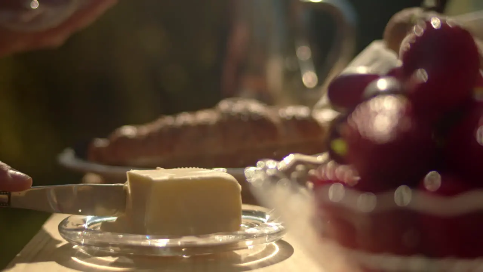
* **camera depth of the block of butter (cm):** 51
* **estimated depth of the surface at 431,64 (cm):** 39
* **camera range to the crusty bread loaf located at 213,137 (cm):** 81
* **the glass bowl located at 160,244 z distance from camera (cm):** 47
